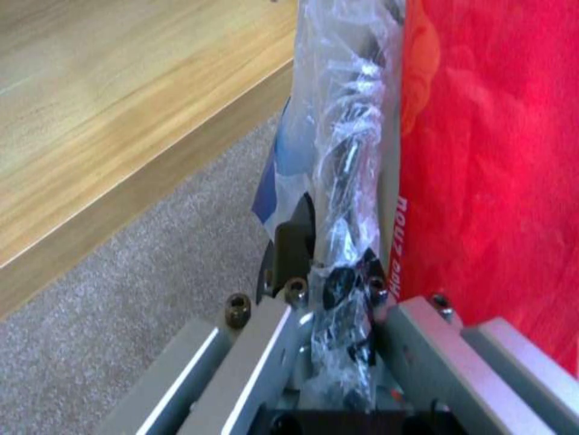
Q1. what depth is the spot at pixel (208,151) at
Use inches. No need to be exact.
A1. 15 inches

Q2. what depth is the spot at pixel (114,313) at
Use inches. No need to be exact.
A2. 14 inches

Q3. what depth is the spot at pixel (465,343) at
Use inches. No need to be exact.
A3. 3 inches

